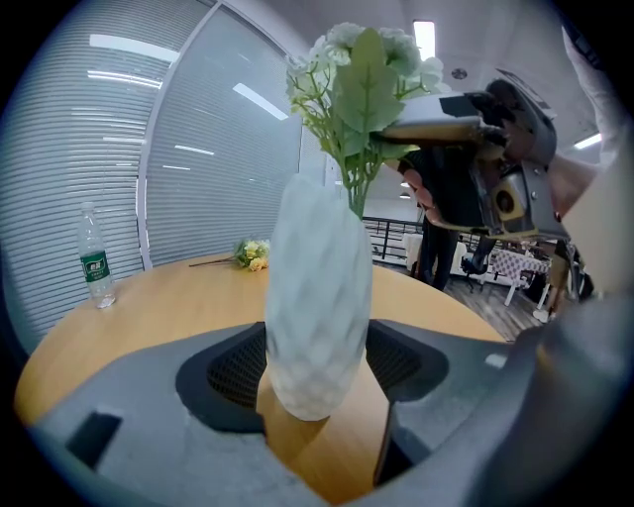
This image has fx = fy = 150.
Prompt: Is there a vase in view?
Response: yes

